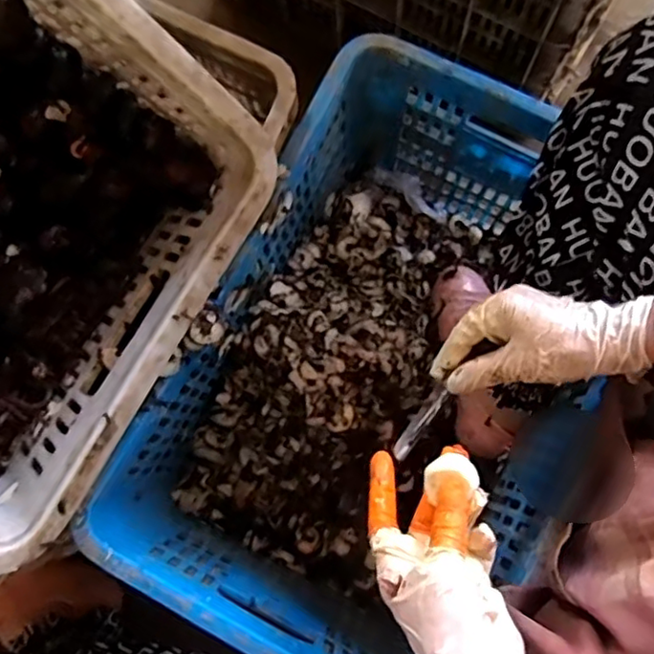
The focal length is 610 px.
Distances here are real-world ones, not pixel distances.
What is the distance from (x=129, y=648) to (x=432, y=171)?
0.585 meters

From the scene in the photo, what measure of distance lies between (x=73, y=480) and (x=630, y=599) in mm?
361

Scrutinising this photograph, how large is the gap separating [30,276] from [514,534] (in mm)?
451

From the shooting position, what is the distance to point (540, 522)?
0.489 m

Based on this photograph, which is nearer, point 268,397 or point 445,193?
point 268,397

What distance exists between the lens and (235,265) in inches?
20.27

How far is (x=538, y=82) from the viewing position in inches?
27.83

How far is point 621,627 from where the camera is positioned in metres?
0.347

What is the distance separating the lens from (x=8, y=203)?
49.6cm

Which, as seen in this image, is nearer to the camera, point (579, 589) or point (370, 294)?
point (579, 589)

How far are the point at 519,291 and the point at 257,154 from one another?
21.8 centimetres

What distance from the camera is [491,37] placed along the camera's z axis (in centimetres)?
68.3

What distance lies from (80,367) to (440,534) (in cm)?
31.0

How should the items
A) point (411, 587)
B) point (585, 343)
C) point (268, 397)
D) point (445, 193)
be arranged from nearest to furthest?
point (411, 587) < point (585, 343) < point (268, 397) < point (445, 193)

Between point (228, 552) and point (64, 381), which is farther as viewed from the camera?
point (228, 552)

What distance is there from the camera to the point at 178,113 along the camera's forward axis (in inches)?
18.91

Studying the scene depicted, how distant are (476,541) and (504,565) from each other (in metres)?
0.146

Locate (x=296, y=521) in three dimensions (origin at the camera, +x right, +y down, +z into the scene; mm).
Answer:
(-32, 212, 676)

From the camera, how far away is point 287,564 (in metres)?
0.668

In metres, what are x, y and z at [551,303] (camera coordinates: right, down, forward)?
(0.156, -0.016, 0.418)

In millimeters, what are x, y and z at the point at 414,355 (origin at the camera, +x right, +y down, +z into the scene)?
(93, 30, 649)

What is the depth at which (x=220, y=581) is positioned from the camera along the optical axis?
0.525 metres

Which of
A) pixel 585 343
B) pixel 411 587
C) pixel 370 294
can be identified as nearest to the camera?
pixel 411 587
